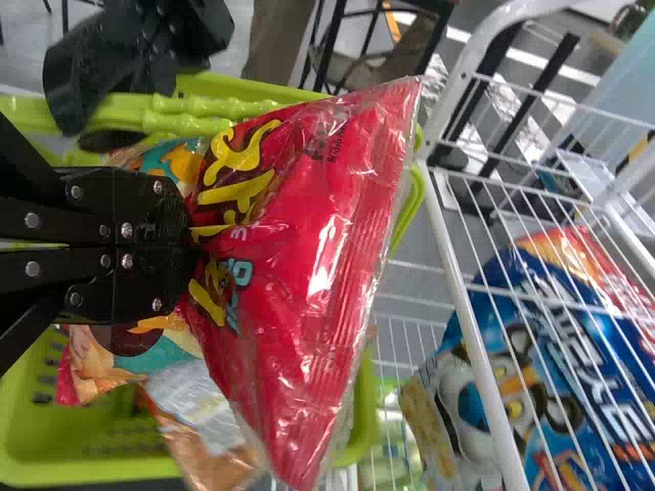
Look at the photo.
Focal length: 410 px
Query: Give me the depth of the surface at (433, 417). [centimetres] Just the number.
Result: 46.6
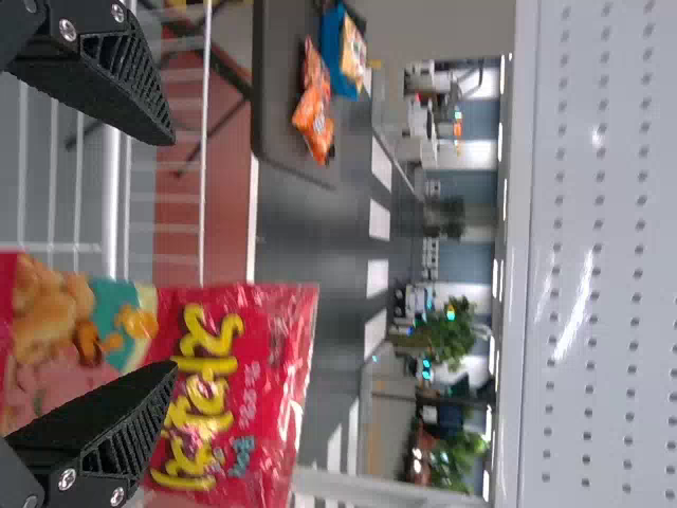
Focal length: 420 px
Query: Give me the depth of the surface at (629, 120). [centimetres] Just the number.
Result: 27.3
